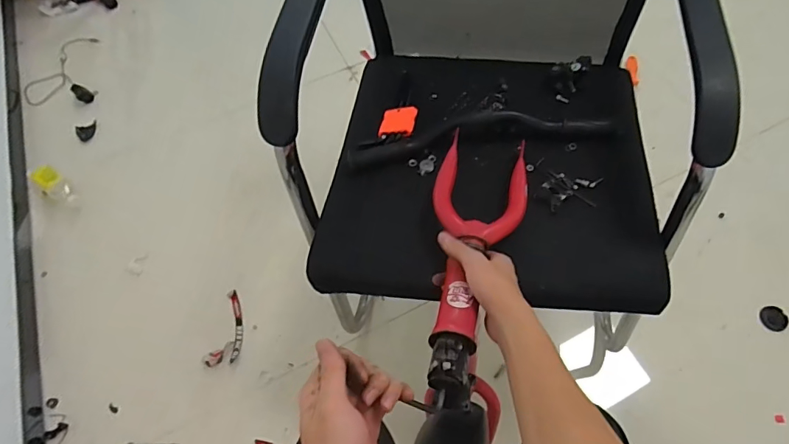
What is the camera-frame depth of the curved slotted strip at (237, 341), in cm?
105.2
